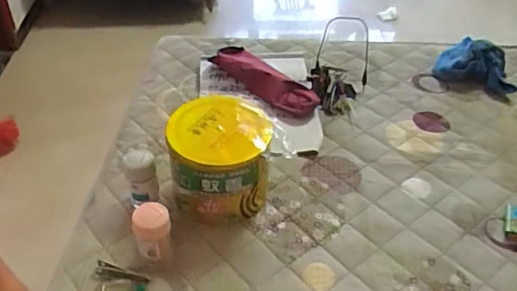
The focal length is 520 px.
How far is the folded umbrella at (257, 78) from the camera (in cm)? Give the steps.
Opposite edges: (216, 52), (314, 112)
Actual size: about 21.4 cm
Size in pixels = sqrt((314 - 216)^2 + (112 - 52)^2) = 115 px
Distance = focal length * actual size / size in pixels = 520 * 21.4 / 115 = 96.8 cm
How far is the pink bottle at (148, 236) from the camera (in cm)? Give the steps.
Opposite edges: (151, 201), (150, 262)
Actual size: about 7.8 cm
Size in pixels = sqrt((151 - 150)^2 + (262 - 201)^2) = 61 px
Distance = focal length * actual size / size in pixels = 520 * 7.8 / 61 = 66.5 cm
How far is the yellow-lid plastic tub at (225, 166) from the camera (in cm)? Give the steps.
Opposite edges: (219, 94), (219, 221)
Actual size: about 18.1 cm
Size in pixels = 221 - 94 = 127 px
Distance = focal length * actual size / size in pixels = 520 * 18.1 / 127 = 74.1 cm
